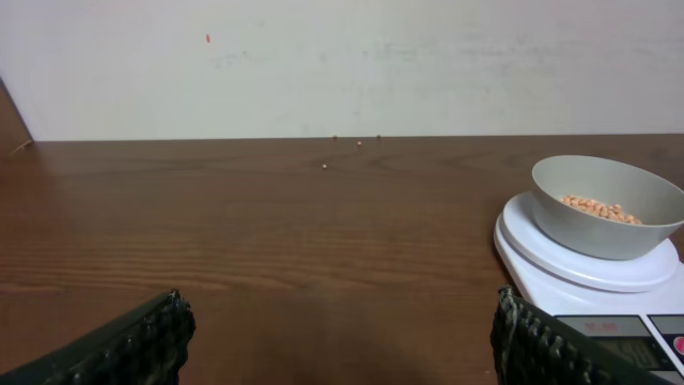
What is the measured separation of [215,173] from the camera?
493mm

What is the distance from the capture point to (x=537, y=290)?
0.28m

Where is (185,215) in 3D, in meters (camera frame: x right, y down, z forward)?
(-0.186, 0.027, 0.406)

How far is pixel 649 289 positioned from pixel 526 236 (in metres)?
0.10

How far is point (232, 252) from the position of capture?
351 mm

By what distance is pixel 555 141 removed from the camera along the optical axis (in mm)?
586

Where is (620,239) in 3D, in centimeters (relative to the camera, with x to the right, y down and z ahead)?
(21.1, 3.5, 26.2)

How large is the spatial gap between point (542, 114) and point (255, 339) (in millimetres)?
581

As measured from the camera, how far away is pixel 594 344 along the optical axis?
0.07 m

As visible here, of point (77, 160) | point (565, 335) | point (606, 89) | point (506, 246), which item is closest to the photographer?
point (565, 335)

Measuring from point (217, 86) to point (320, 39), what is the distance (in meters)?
0.18

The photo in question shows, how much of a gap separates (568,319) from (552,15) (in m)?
0.46

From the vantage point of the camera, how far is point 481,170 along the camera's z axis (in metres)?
0.50

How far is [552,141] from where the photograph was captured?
586 mm

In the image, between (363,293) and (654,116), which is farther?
(654,116)

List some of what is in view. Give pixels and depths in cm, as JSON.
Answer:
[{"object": "bowl", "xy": [607, 206], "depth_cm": 33.7}]

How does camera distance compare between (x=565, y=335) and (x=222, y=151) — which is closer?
(x=565, y=335)

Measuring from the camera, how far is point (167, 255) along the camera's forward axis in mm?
349
